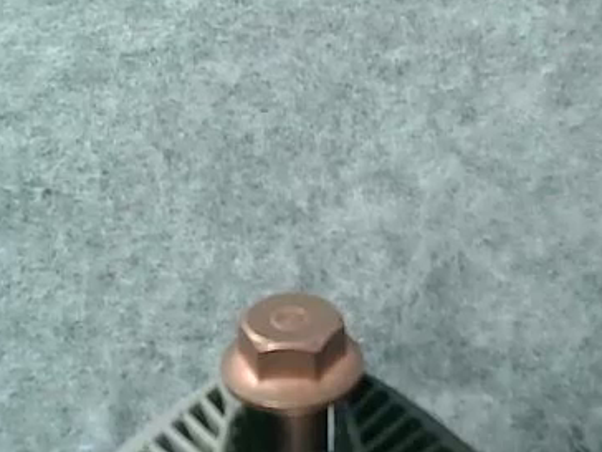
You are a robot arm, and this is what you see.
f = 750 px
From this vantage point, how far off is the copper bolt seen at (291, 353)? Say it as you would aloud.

Ten centimetres

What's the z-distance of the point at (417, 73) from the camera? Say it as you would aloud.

Twenty centimetres

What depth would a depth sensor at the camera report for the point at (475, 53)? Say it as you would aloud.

Twenty centimetres

